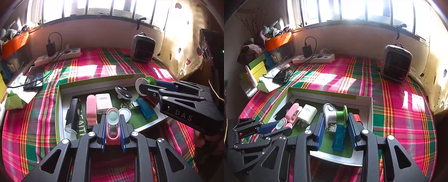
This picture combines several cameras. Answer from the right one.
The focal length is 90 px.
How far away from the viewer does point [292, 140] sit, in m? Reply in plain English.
Point [292, 140] has a depth from the camera of 0.069 m.
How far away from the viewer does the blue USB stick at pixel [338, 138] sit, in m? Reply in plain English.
The blue USB stick at pixel [338, 138] has a depth from the camera of 0.149 m.
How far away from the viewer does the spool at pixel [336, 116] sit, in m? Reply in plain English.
The spool at pixel [336, 116] has a depth from the camera of 0.114 m.
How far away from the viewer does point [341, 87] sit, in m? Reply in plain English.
Point [341, 87] has a depth from the camera of 0.275 m.
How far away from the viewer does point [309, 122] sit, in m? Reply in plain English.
Point [309, 122] has a depth from the camera of 0.179 m.
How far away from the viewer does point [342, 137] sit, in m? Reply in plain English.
Point [342, 137] has a depth from the camera of 0.149 m.
